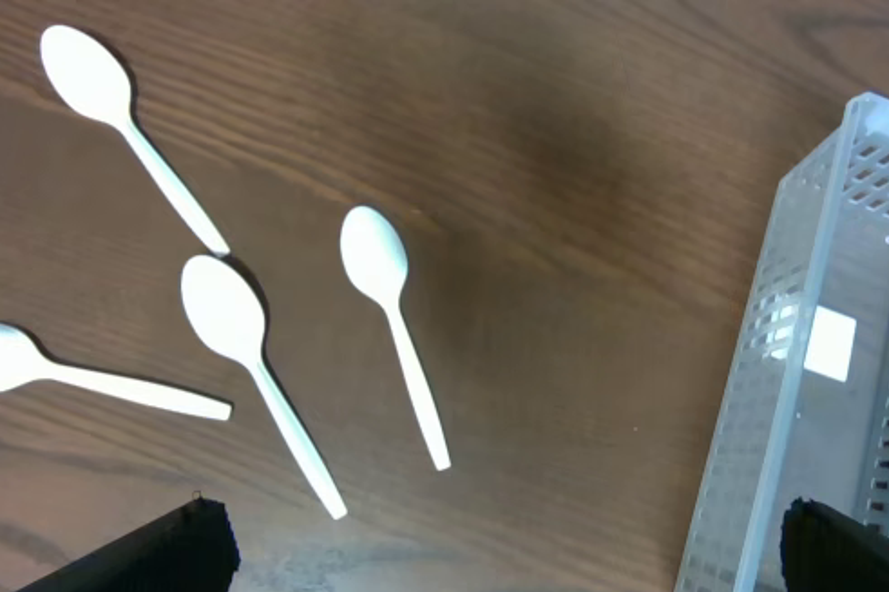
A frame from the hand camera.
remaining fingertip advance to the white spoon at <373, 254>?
27 cm
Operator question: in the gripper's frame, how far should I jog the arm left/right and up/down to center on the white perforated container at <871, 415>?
right: 25 cm / down: 15 cm
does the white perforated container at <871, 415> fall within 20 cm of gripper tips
no
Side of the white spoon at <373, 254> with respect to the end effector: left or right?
left
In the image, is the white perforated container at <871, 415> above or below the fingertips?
above
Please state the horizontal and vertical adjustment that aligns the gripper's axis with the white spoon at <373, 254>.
left: 8 cm / down: 5 cm
